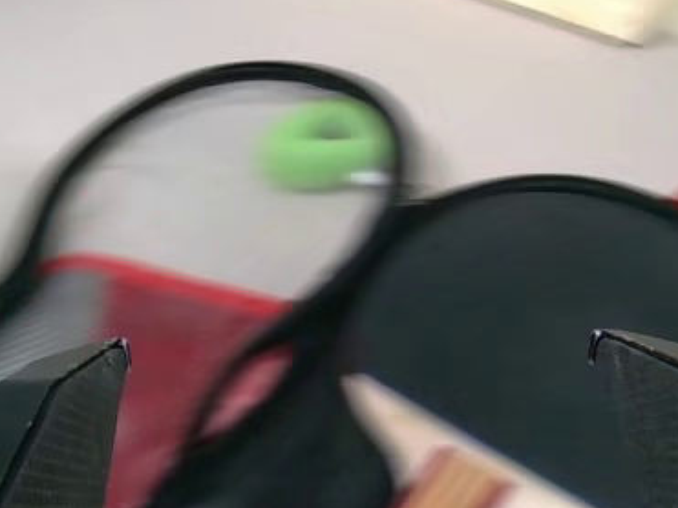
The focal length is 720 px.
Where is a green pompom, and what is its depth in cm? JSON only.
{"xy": [326, 141], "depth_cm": 33.9}
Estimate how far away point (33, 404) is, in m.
0.076
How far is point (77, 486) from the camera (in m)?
0.084
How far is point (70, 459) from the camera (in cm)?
8.1
